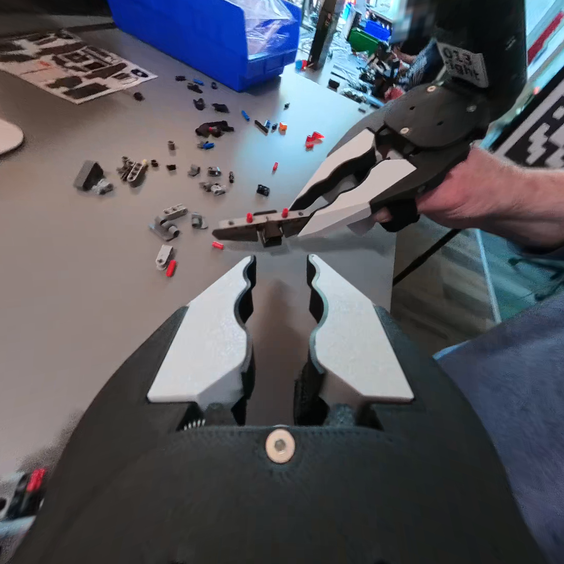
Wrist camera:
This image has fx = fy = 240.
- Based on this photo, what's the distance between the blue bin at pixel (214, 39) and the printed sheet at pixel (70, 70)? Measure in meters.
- about 0.210 meters
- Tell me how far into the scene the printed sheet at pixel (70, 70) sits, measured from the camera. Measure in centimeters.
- about 31.8 centimeters
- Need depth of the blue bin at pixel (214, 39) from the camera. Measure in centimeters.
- about 37.1 centimeters
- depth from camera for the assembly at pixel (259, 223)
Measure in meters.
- about 0.207 meters
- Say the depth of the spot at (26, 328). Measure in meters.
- about 0.150 meters
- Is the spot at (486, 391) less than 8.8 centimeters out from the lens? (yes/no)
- no
